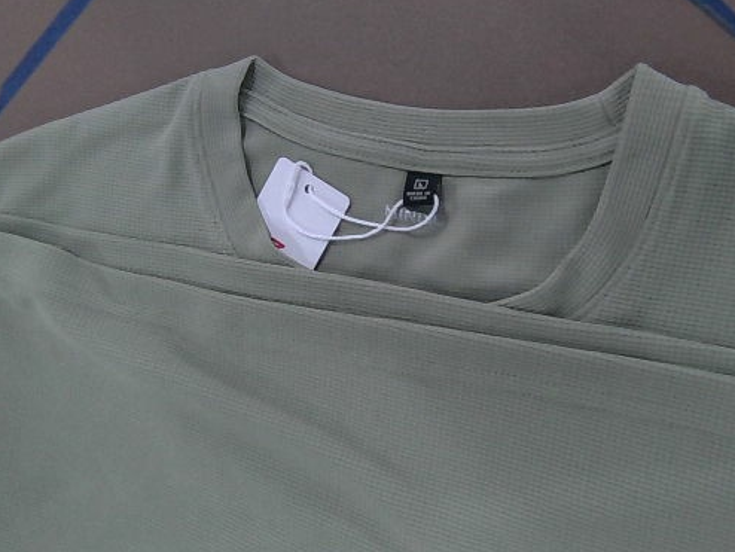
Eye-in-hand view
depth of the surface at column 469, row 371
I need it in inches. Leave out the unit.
11.0

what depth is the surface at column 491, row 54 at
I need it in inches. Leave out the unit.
10.8

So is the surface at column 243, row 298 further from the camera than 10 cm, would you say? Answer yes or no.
yes

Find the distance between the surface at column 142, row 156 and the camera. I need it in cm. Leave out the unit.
32.9

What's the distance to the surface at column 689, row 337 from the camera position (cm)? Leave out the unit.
25.2

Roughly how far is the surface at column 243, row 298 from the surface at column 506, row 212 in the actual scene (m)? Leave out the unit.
0.123

